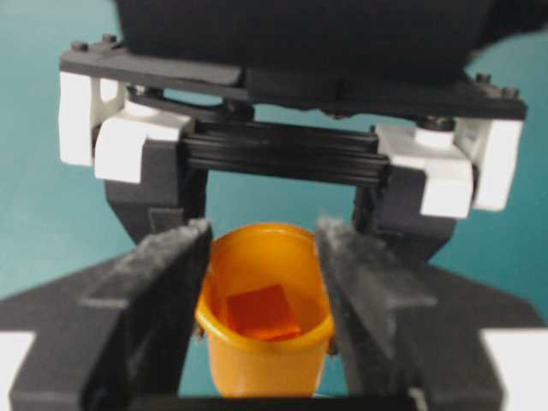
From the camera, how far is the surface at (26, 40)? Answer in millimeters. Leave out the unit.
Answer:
469
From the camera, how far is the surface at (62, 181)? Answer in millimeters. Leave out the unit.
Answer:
397
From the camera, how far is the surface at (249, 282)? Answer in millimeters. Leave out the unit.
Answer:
184
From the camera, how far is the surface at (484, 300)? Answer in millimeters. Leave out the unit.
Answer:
86
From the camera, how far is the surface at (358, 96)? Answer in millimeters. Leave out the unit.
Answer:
144
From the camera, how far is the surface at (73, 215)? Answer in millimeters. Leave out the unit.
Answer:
382
